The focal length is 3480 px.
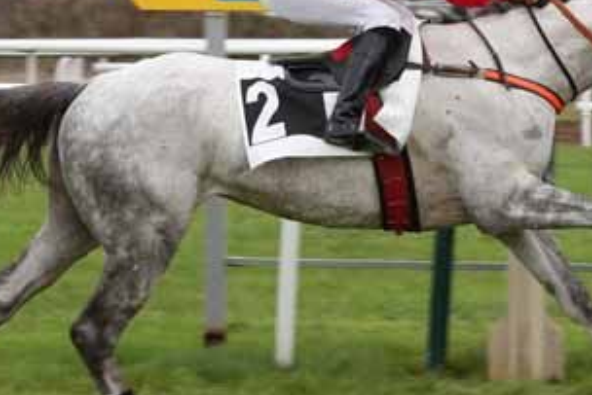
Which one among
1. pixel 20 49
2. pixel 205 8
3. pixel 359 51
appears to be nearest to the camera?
pixel 359 51

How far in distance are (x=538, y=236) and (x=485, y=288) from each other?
16.7ft

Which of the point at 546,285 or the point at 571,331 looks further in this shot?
the point at 571,331

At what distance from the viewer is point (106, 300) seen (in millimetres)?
10717

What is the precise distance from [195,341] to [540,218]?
125 inches

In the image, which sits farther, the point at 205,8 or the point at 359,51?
the point at 205,8

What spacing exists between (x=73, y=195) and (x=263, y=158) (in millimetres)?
690

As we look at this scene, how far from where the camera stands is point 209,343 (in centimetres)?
1321

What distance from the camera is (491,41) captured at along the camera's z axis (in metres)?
11.0

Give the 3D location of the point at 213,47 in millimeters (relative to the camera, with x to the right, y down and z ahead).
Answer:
(-320, -579, 13439)

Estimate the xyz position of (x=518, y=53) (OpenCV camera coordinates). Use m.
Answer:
(0.70, -0.45, 10.94)

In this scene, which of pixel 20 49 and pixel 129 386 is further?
pixel 20 49

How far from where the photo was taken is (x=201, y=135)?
10686 millimetres

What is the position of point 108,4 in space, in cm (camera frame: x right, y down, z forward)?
(-216, -221, 3994)

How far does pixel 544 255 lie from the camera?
1090 centimetres

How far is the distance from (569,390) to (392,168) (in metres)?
1.13

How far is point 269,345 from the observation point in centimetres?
1303

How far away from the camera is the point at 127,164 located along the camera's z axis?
1065cm

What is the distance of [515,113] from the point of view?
35.2ft

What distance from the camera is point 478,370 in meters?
12.2

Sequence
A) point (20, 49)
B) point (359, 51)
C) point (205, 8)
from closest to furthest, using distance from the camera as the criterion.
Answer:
point (359, 51) < point (205, 8) < point (20, 49)

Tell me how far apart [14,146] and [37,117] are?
128 mm

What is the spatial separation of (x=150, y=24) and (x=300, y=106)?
28600 mm
